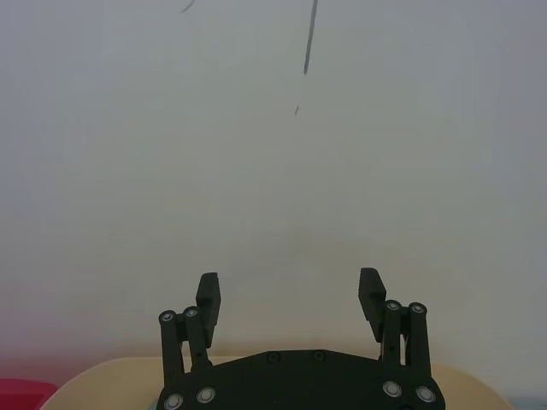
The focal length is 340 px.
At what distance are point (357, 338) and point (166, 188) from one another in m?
0.207

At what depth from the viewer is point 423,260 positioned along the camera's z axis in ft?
0.822

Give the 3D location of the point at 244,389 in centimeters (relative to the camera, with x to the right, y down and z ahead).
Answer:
(-0.9, 5.5, 9.9)

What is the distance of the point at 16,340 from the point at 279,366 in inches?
15.13

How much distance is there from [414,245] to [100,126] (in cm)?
23.9

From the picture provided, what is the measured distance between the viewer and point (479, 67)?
0.185m

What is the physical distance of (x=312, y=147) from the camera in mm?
219

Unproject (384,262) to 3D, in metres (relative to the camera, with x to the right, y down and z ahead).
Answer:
(0.083, 0.044, 0.256)

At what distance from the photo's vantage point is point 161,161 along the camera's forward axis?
238mm

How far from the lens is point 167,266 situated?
0.934ft

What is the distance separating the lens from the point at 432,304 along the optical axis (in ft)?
0.884

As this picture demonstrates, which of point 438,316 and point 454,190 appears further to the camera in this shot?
point 438,316

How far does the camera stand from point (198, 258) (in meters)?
0.276

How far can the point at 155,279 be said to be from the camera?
0.294 metres

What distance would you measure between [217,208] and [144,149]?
66mm

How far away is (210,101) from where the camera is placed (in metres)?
0.212

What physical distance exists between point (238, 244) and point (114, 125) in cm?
12.4

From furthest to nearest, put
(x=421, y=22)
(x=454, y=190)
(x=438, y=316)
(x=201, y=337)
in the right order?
(x=438, y=316) → (x=454, y=190) → (x=421, y=22) → (x=201, y=337)

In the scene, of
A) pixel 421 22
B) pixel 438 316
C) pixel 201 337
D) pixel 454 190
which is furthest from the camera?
pixel 438 316

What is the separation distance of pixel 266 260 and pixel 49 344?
0.879 feet

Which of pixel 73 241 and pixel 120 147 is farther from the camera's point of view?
pixel 73 241

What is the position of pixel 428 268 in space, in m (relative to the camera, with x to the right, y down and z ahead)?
(0.116, 0.048, 0.253)

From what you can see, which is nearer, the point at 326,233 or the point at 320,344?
the point at 326,233
